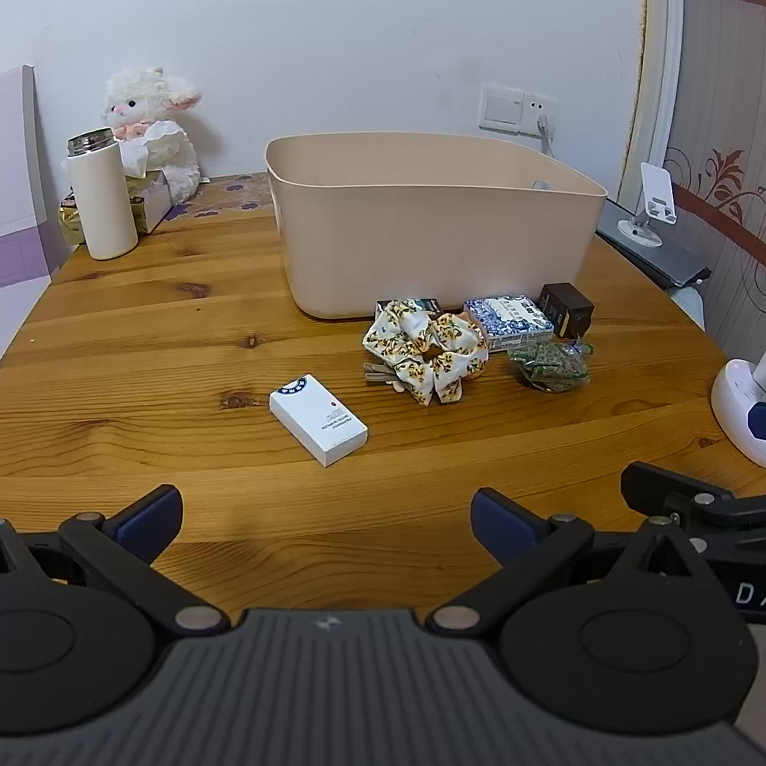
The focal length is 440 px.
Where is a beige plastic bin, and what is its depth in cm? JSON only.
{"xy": [431, 247], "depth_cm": 30.3}
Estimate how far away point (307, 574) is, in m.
0.201
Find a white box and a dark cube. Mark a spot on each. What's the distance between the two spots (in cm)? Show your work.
White box: pixel (317, 418), depth: about 25.8 cm
Dark cube: pixel (568, 307), depth: about 32.0 cm
Offset in the image plane: about 21.9 cm
Depth offset = 32.0 - 25.8 = 6.2 cm
Straight-line distance = sqrt(offset in the image plane^2 + depth offset^2) = sqrt(21.9^2 + 6.2^2) = 22.8 cm
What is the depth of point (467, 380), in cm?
30.3
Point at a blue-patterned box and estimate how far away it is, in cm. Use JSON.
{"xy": [508, 320], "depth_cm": 31.9}
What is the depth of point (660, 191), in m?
0.556
